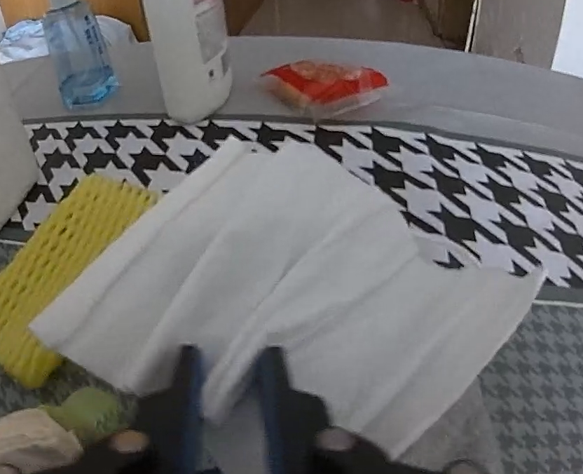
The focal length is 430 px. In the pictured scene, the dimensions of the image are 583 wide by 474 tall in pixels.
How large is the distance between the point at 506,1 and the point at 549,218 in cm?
154.1

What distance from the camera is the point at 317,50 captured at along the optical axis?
0.365m

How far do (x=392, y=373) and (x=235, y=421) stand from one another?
4.7 centimetres

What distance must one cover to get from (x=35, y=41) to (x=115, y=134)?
122.6cm

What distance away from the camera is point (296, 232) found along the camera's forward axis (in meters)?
0.144

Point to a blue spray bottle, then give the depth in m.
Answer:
(76, 45), 0.275 m

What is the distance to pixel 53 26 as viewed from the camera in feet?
0.847

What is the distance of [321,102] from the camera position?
0.265 metres

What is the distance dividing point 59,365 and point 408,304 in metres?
0.139

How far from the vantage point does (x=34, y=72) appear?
0.380 meters

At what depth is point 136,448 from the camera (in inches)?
2.79

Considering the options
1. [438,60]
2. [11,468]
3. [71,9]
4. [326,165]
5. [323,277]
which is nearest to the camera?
[11,468]

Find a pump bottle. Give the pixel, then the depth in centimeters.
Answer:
(184, 3), 22.1 centimeters

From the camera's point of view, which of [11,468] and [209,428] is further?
[209,428]

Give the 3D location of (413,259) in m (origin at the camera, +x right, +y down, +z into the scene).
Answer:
(0.043, 0.008, 0.147)

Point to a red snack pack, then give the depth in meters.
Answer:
[324, 83], 0.271 meters

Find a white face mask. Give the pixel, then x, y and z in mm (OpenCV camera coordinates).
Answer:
(286, 255), at (-2, 6, 138)

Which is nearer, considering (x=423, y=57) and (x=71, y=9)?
(x=71, y=9)

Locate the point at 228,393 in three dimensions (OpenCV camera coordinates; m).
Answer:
(-0.016, 0.042, 0.111)

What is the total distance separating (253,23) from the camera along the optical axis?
8.358ft

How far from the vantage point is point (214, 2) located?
0.244 metres
